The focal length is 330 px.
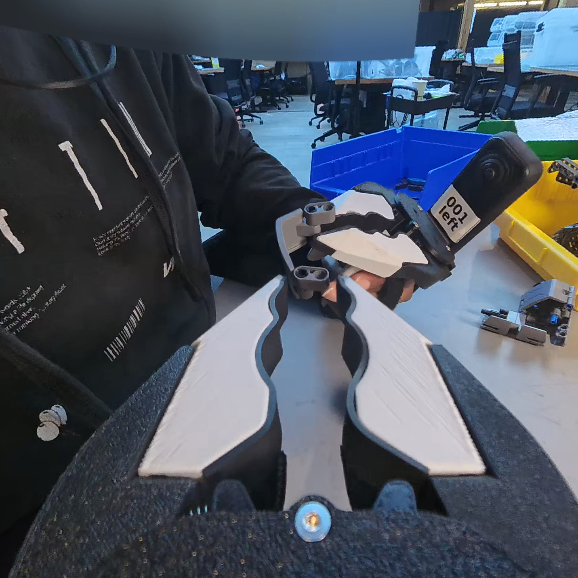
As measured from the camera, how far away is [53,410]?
0.187m

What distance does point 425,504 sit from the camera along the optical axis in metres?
0.059

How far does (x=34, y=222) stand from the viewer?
0.193 metres

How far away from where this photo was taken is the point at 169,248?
0.298 metres

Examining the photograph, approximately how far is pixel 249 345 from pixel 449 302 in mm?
324

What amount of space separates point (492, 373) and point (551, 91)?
4.213 meters

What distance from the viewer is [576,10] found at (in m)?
2.866

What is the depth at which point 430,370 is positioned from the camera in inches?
3.19

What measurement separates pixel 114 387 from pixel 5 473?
67mm

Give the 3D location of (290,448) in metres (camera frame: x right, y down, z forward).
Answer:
(0.003, 0.116, 0.228)

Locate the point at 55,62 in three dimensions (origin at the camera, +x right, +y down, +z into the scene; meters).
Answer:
(-0.128, -0.125, 0.205)

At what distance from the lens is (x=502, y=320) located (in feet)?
0.927

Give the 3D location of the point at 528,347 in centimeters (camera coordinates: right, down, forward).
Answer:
(22.9, 5.6, 28.5)

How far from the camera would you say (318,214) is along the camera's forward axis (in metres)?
0.167

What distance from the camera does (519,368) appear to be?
266 millimetres

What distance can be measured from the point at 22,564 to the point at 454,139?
757 mm
